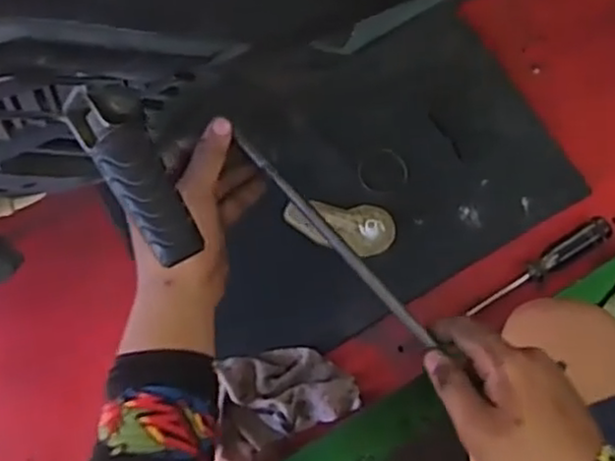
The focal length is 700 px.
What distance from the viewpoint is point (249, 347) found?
2.417ft

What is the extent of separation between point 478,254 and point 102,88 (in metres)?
0.481

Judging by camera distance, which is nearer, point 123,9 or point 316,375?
point 123,9

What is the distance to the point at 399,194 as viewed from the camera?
0.777 meters

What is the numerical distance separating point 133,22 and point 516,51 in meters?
0.580

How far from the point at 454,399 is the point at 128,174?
241 mm

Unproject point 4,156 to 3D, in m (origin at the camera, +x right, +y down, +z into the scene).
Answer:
(-0.196, -0.048, 0.463)

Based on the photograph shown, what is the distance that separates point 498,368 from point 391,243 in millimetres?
333

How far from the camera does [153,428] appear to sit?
40.4 cm

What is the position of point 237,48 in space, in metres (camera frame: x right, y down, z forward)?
(-0.043, -0.113, 0.436)

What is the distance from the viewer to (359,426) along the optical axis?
0.857 meters

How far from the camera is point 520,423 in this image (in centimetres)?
41.3

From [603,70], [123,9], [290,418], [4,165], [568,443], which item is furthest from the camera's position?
[603,70]

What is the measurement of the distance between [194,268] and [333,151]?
370 millimetres

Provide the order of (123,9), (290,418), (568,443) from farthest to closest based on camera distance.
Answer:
(290,418), (568,443), (123,9)

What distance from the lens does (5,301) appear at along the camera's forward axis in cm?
73.7

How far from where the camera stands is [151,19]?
14.72 inches

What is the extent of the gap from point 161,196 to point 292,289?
14.47 inches

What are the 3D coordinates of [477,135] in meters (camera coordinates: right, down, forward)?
(0.197, -0.110, 0.797)

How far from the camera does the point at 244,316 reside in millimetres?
736

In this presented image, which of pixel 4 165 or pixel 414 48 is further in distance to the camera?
pixel 414 48

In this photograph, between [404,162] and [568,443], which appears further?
[404,162]

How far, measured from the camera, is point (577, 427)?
0.424 m
